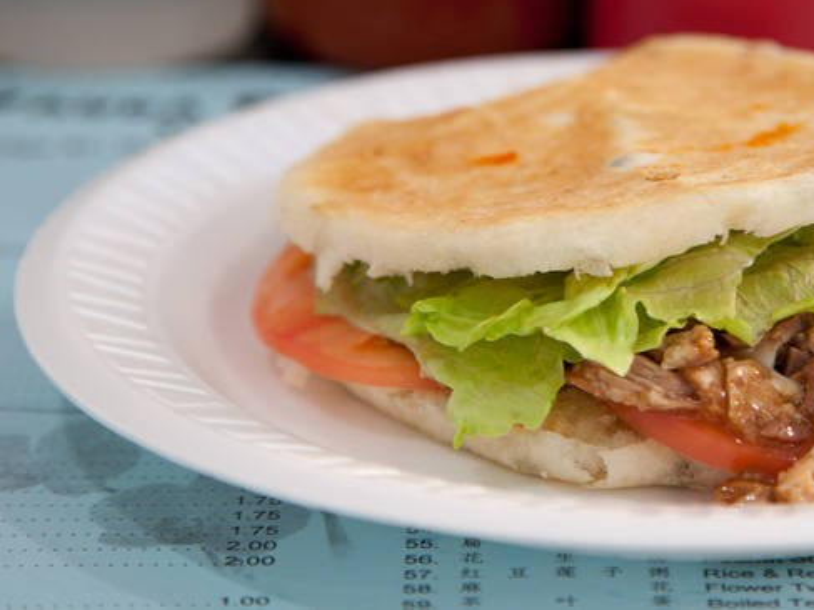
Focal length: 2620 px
Please estimate how far the green lettuce leaf located at (719, 292) lies from the spot at (744, 460). (in inches) 1.1
what depth is the flatbread bun located at (634, 160) at
(in inches) 17.8
Estimate the real-world distance between the bottom bun located at (556, 442) and the spot at (804, 340). (in inches) 1.8
Can you tell how far the bottom bun located at (556, 442) is from the camera, in inches? 17.1
Could you work out the distance between the tomato slice located at (781, 454) and the flatbread bun located at (634, 160), in inches? 2.3
Give me the depth of the green lettuce leaf located at (719, 292). (in inches) 16.9
